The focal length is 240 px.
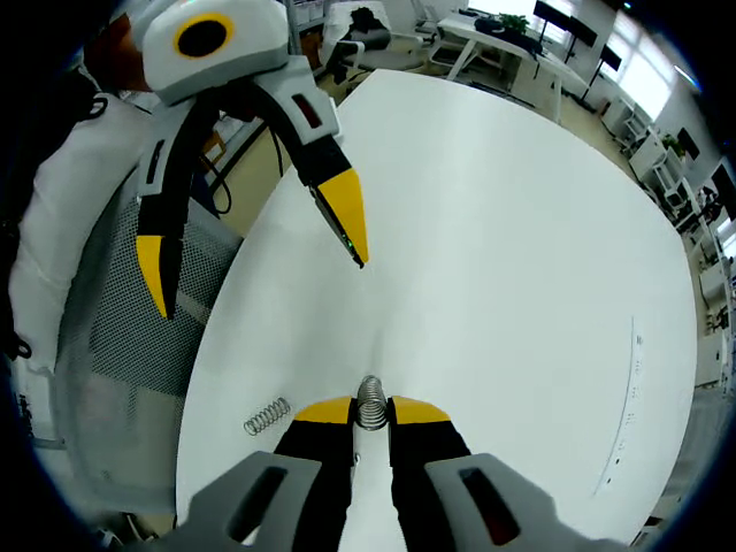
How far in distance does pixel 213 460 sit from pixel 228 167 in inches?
63.56

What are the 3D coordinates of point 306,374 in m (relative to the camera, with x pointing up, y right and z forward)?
(-0.083, -0.062, 0.210)

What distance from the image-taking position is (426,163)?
29.3 cm

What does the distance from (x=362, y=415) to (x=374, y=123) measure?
39.1 cm

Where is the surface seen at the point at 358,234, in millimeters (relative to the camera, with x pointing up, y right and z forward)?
(26, -7, 120)

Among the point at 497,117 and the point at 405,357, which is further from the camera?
the point at 497,117

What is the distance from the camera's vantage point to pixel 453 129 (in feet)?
1.06

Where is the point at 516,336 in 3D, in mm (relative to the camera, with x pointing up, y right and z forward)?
(-53, 151, 217)

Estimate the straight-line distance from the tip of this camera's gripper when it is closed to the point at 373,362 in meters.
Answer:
0.09

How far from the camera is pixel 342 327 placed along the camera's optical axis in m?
0.23

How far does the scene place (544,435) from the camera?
17.7cm

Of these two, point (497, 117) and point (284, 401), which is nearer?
point (284, 401)

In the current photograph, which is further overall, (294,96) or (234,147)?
(234,147)

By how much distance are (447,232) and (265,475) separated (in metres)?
0.26

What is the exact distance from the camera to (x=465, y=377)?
206 millimetres

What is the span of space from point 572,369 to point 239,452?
381 millimetres

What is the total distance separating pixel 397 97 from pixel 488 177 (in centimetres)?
25.0

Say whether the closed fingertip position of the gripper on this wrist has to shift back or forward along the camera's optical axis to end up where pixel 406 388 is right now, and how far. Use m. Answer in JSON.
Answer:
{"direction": "forward", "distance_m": 0.080}

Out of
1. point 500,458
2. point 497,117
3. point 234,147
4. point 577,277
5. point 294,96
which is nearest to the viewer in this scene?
point 294,96

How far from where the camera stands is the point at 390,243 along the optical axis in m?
0.25

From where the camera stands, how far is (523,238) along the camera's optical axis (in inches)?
10.02

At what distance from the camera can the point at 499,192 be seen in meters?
0.28

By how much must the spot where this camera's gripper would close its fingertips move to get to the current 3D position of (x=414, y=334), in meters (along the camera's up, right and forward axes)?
(0.016, 0.035, 0.096)

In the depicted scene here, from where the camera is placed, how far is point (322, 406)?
90 mm

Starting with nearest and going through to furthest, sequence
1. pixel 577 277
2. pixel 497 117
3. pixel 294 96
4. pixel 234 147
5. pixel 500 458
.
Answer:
pixel 294 96, pixel 500 458, pixel 577 277, pixel 497 117, pixel 234 147

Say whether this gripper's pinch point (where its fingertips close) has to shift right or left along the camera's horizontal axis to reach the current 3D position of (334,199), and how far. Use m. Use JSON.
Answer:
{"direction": "left", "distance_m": 0.023}

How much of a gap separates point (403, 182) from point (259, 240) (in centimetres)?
18.7
